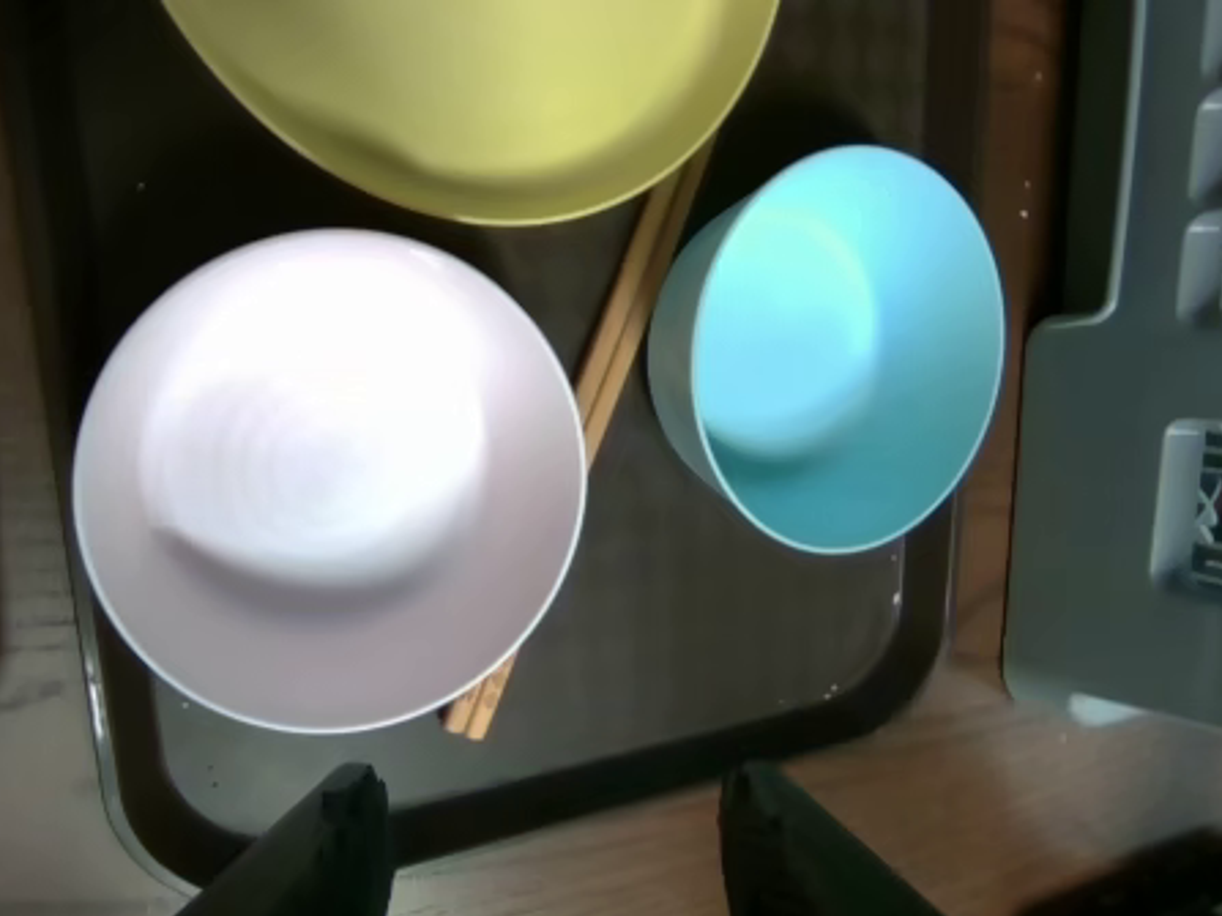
[request] Say which is nearer to the lens: the round light blue bowl at (829, 304) or the white bowl at (332, 452). Tell me briefly.
[reply] Closer: the white bowl
[request] How wide is the white bowl at (332, 452) where the fingers would close on it, in mm? Tell me briefly.
[reply] 118 mm
